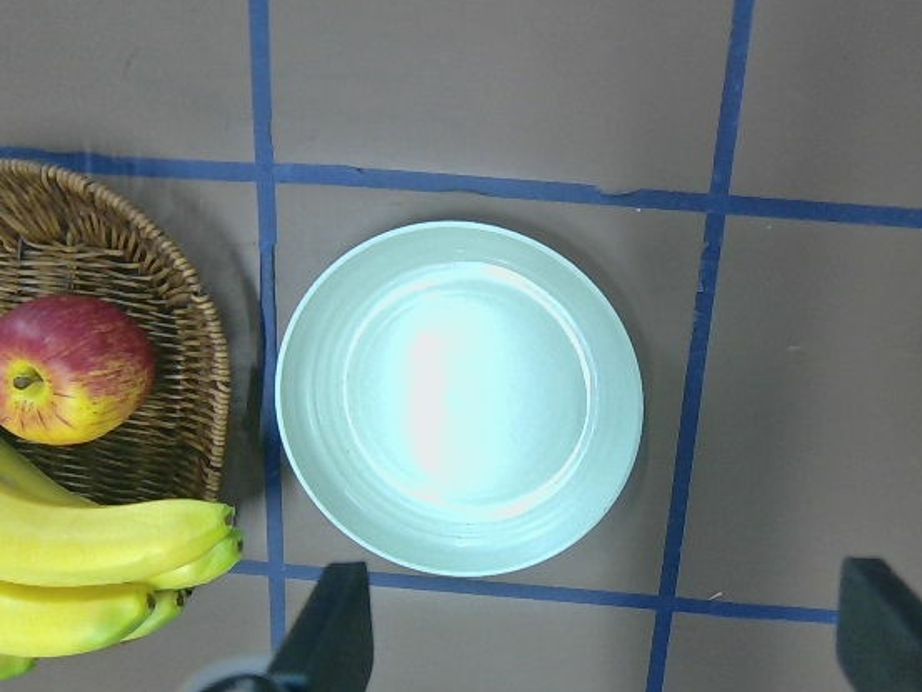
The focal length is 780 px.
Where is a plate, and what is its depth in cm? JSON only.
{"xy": [457, 389], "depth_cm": 43.4}
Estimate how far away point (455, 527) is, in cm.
45.1
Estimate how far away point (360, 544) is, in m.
0.439
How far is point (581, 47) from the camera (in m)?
0.390
